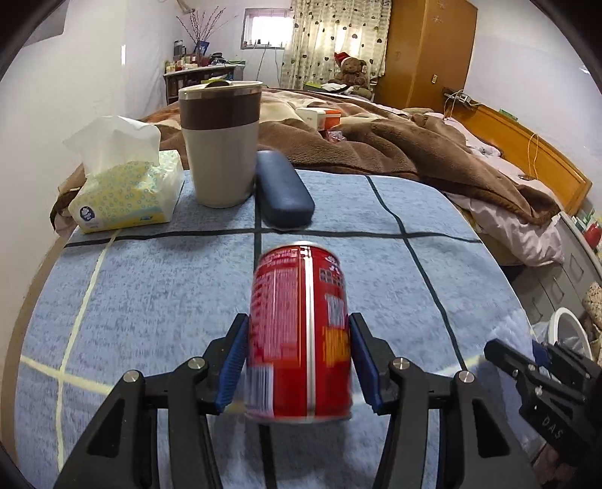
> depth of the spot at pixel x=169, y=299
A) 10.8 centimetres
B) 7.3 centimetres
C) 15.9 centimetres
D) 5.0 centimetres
C)
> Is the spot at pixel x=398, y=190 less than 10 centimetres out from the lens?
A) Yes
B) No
B)
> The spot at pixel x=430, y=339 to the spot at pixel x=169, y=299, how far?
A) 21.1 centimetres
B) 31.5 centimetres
A)
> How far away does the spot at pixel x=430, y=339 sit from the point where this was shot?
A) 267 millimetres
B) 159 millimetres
B)
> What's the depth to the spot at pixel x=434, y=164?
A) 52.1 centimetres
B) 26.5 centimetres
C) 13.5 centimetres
A)
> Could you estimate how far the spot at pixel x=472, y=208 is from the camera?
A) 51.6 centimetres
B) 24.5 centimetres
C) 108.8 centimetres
A)
